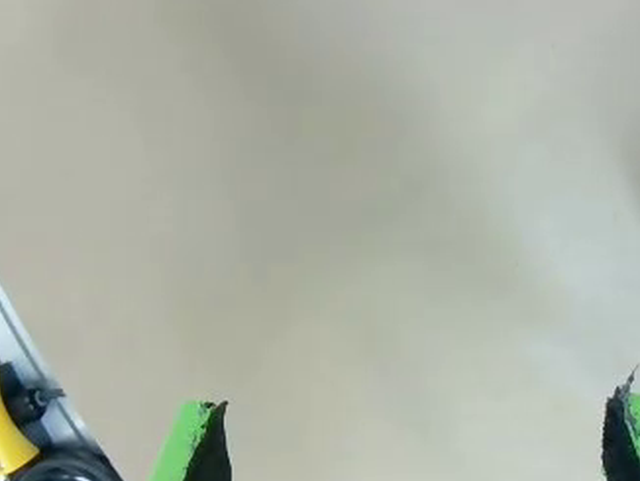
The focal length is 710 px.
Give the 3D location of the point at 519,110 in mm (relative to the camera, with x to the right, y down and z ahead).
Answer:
(87, -57, 302)

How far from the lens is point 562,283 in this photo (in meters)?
0.308

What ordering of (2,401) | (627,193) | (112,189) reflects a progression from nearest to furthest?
1. (627,193)
2. (112,189)
3. (2,401)

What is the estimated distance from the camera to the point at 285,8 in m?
0.312

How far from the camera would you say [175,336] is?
13.33 inches

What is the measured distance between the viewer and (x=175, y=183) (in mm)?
329

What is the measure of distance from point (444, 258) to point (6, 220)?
22.2 cm

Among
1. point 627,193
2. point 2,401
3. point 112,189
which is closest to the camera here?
point 627,193

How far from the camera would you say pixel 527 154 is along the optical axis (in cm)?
30.3

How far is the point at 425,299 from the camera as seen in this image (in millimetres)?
318

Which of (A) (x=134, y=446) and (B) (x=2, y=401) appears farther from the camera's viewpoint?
(B) (x=2, y=401)

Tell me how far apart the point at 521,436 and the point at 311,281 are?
0.406ft

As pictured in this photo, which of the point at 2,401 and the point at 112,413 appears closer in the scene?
the point at 112,413

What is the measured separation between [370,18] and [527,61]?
0.073 m

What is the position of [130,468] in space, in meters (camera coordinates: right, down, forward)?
(-0.101, 0.118, 0.353)

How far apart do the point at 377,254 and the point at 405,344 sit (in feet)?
0.143

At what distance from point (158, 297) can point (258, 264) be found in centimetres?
5.3

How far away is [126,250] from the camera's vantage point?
337 mm

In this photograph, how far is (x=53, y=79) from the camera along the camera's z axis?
33.3 centimetres

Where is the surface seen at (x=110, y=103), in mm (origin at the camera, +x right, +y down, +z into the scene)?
(-102, -65, 329)

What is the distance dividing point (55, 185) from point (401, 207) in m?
0.171

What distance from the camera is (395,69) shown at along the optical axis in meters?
0.308

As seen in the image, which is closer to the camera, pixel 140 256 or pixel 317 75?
pixel 317 75
